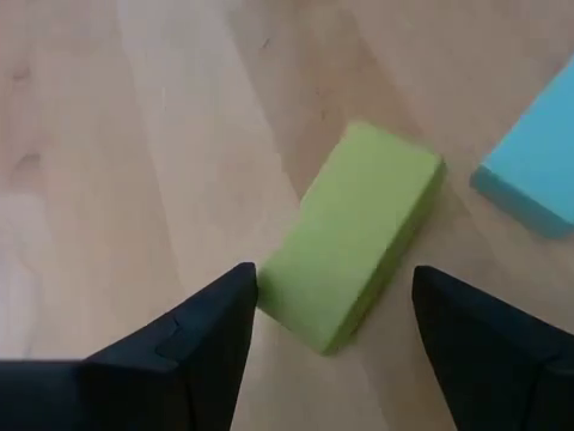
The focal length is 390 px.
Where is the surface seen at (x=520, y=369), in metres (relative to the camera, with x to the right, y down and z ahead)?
(0.039, 0.025, 0.062)

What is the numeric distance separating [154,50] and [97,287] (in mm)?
92

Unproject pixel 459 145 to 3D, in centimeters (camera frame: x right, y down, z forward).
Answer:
(5.2, -2.1, 11.5)

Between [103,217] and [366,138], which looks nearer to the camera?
[366,138]

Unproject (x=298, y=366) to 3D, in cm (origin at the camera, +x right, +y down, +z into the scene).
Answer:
(0.3, 4.1, 10.5)

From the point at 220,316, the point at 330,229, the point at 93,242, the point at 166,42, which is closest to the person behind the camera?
the point at 220,316

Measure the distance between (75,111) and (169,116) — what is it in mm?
40

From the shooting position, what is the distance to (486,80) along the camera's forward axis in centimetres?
12.0

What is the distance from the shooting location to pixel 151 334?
67 mm

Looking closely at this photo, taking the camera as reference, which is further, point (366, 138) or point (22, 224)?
point (22, 224)

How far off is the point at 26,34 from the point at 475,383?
21.0cm

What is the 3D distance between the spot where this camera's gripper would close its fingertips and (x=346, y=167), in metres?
0.034

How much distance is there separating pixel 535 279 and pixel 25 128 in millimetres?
182

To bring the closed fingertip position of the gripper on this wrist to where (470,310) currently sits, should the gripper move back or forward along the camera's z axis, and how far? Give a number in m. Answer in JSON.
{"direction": "back", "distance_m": 0.033}

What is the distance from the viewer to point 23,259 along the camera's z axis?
134 millimetres

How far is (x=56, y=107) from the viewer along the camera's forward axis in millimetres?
154

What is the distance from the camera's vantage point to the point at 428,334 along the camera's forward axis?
0.316ft

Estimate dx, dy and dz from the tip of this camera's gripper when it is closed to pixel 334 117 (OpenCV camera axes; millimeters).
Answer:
(1, -52, 18)

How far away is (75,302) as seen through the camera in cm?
12.5

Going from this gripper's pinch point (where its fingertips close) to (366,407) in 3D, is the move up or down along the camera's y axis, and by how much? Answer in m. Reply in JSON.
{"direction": "down", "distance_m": 0.029}

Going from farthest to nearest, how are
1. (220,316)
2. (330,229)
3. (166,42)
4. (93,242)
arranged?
1. (166,42)
2. (93,242)
3. (330,229)
4. (220,316)

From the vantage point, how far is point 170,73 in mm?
147

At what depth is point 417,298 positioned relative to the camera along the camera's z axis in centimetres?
10.2

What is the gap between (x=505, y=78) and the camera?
0.118 m

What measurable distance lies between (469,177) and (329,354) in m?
0.064

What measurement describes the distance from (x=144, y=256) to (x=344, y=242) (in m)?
0.065

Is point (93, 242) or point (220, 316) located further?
point (93, 242)
